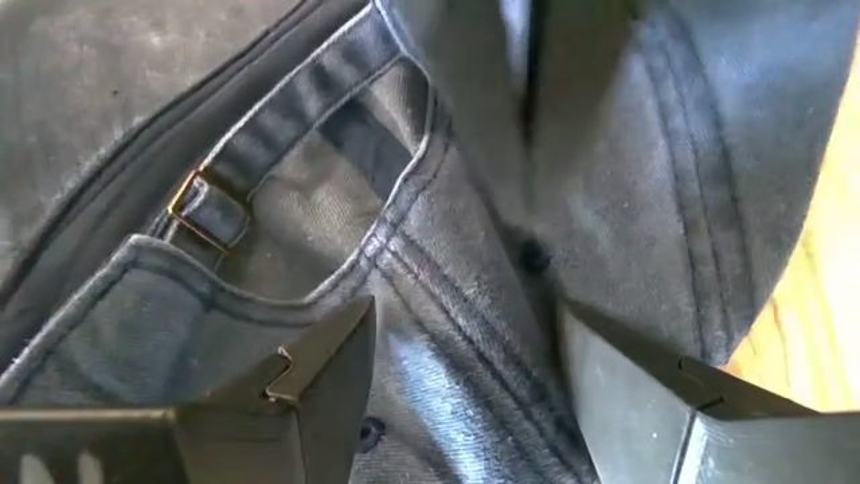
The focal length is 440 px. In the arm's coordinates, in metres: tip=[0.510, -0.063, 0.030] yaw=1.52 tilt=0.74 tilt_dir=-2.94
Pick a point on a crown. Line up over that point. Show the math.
Crown: pixel (457, 295)
Spot straight below the gripper: (473, 322)
Offset right in the picture ≈ -0.002 m
Offset up in the picture ≈ 0.006 m
Picture right, in the arm's axes = (cos(yaw), sin(yaw)) = (cos(1.52), sin(1.52)) = (0.051, 0.999)
Picture up, in the arm's axes = (-sin(yaw), cos(yaw)) = (-0.999, 0.051)
Move = offset right × picture right + offset up × picture up = -0.002 × (0.051, 0.999) + 0.006 × (-0.999, 0.051) = (-0.006, -0.002) m
New position = tip + move = (0.510, -0.063) + (-0.006, -0.002) = (0.504, -0.065) m
Length of the move = √((-0.006)² + (-0.002)²) = 0.006 m
Lined up to begin with (within 0.02 m)? 0.006 < 0.02, so yes
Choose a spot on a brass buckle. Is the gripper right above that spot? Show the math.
Brass buckle: pixel (202, 202)
Spot straight below the gripper: (473, 322)
Offset right in the picture ≈ -0.081 m
Offset up in the picture ≈ 0.039 m
Picture right, in the arm's axes = (cos(yaw), sin(yaw)) = (cos(1.52), sin(1.52)) = (0.051, 0.999)
Picture up, in the arm's axes = (-sin(yaw), cos(yaw)) = (-0.999, 0.051)
Move = offset right × picture right + offset up × picture up = -0.081 × (0.051, 0.999) + 0.039 × (-0.999, 0.051) = (-0.043, -0.079) m
New position = tip + move = (0.510, -0.063) + (-0.043, -0.079) = (0.467, -0.142) m
Length of the move = √((-0.043)² + (-0.079)²) = 0.090 m
Lined up (within 0.02 m)? 0.090 ≥ 0.02, so no
